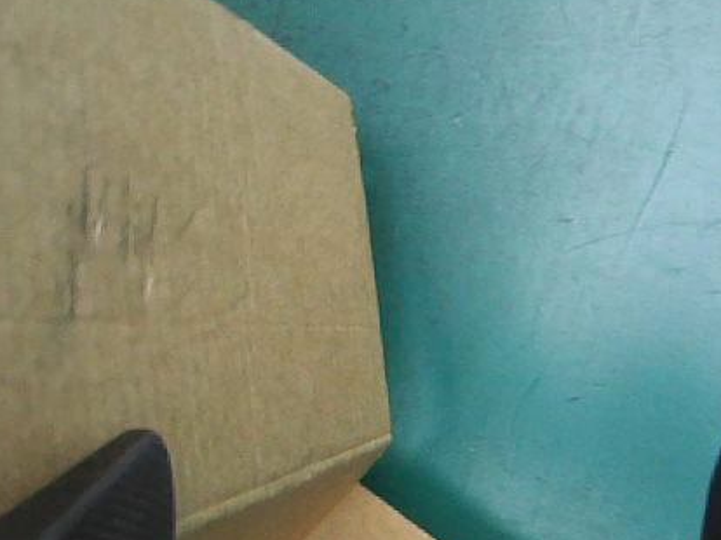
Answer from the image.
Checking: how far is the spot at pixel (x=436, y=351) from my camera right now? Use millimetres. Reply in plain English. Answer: The depth is 278 millimeters.
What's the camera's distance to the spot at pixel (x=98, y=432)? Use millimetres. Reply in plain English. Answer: Looks like 130 millimeters.
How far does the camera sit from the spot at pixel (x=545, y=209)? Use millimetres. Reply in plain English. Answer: I'd say 269 millimeters.
